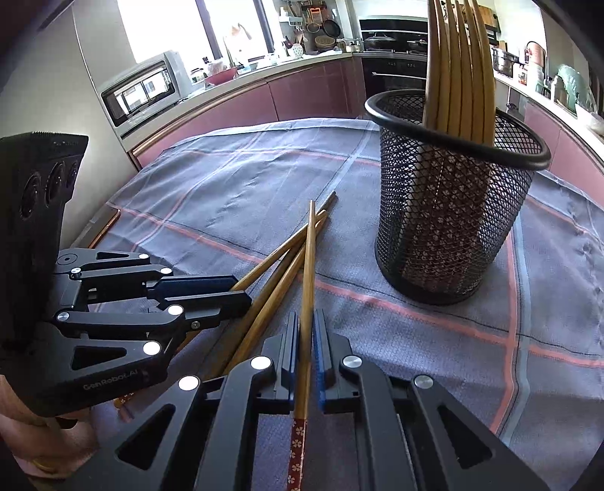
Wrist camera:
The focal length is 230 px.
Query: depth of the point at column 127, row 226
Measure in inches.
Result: The camera is 9.9 inches from the point at column 127, row 226.
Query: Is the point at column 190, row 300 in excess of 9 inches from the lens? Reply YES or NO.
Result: NO
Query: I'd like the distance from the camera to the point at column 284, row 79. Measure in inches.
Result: About 36.5 inches from the camera.
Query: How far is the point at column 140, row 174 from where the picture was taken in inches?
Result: Roughly 14.2 inches.
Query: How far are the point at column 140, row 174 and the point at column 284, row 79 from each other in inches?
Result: I get 38.8 inches.
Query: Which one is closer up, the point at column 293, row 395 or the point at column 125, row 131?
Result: The point at column 293, row 395 is the nearer one.
